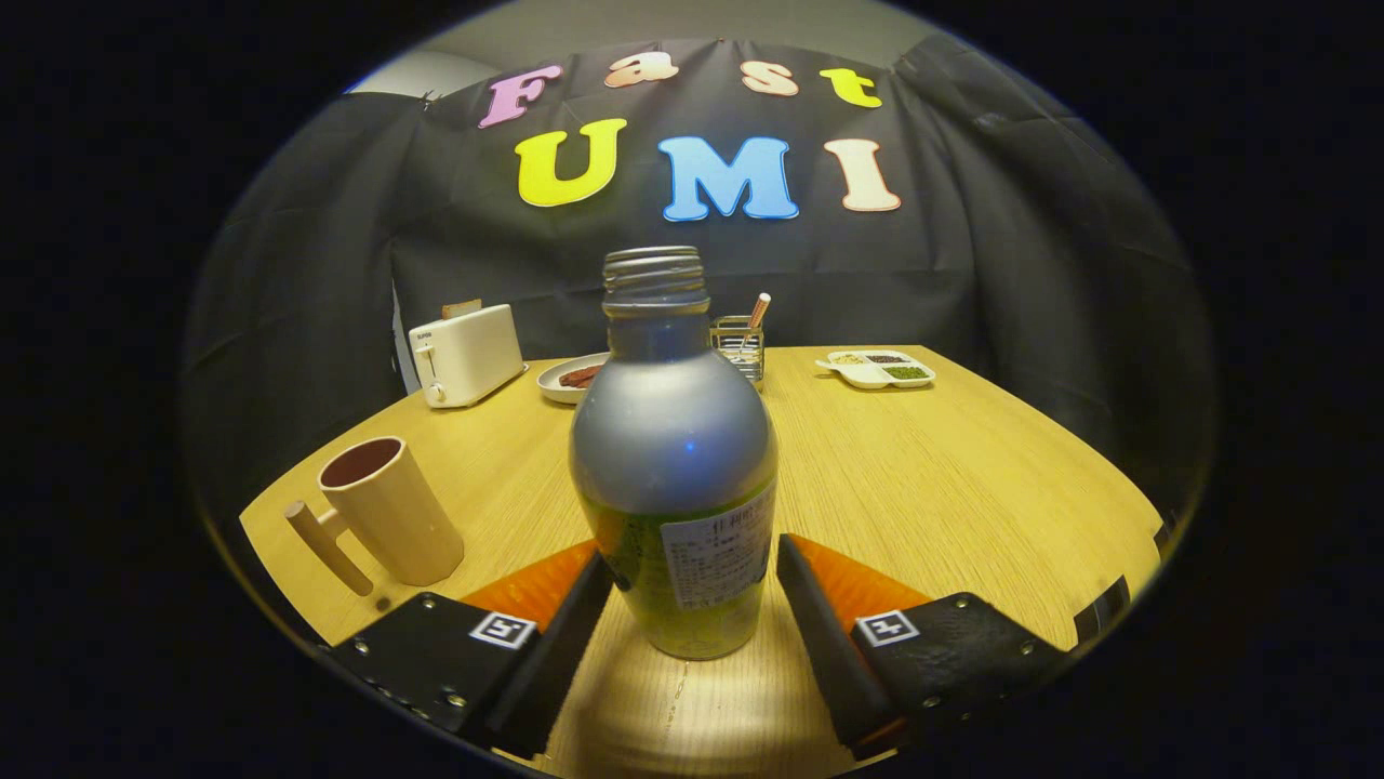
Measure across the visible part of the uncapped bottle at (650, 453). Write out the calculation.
Physical size ≈ 5.7 cm
Endpoints: (570, 453), (775, 453)
Size in the image = 775 − 570 = 205 px
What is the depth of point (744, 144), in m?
0.589
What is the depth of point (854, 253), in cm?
65.9
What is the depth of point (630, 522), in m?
0.089
